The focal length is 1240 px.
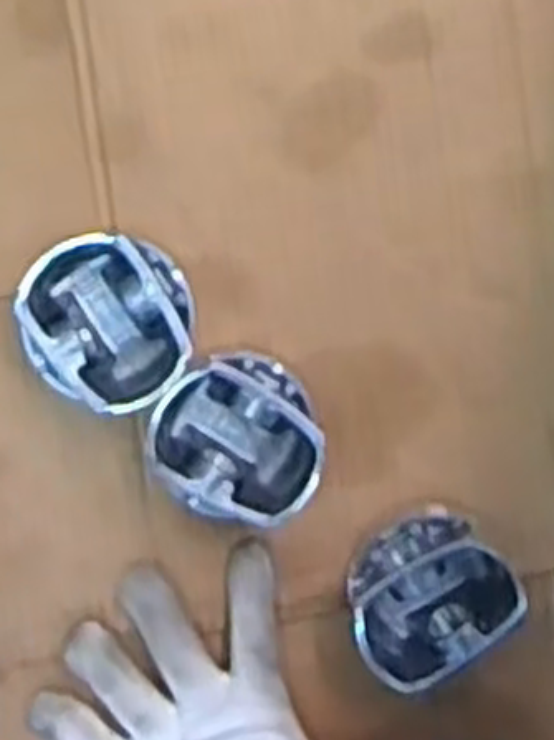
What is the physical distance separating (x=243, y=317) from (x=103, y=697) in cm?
18.4

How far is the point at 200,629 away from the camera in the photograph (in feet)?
1.950

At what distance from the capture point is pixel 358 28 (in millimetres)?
576

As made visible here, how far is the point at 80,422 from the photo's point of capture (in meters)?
0.578

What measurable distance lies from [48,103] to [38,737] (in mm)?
289

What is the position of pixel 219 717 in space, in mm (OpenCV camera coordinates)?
(-26, 159, 585)

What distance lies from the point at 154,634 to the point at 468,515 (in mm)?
157

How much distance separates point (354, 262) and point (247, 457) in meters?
0.105

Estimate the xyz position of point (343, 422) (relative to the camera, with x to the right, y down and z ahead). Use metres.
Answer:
(0.032, 0.025, 0.592)

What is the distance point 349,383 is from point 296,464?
4.6 cm

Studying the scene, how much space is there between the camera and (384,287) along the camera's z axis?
0.591 m

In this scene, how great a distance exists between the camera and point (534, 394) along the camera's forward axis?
0.599 metres

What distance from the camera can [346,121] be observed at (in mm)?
581

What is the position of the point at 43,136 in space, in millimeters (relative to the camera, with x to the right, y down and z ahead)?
(-105, -106, 568)

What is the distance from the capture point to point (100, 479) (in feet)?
1.909

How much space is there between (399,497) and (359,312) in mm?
90

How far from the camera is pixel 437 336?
1.950 feet

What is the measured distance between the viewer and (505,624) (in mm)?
555
